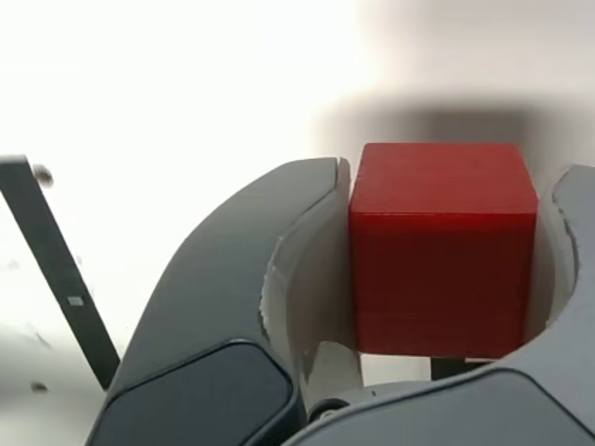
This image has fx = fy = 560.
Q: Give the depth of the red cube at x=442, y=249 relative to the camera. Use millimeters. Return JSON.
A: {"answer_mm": 110}
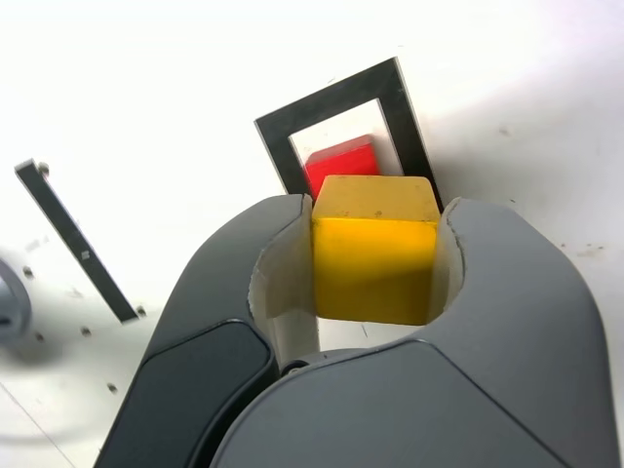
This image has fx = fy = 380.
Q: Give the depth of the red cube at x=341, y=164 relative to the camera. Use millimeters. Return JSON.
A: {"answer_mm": 218}
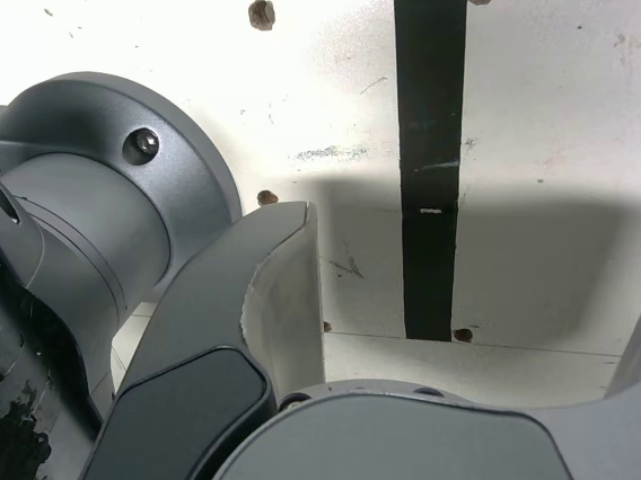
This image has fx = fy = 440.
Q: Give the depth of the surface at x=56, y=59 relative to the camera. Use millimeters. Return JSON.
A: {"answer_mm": 159}
